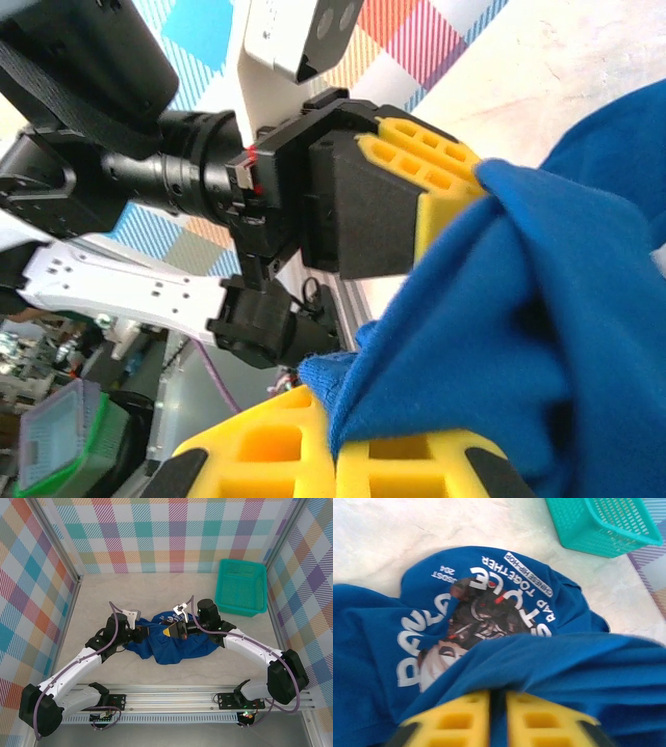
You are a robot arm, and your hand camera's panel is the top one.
| camera-to-pixel x=133, y=480 distance (centimeters) | 74 |
| camera-to-t-shirt located at x=541, y=312 distance (centimeters) | 9 |
| camera-to-pixel x=258, y=384 distance (centimeters) | 60 |
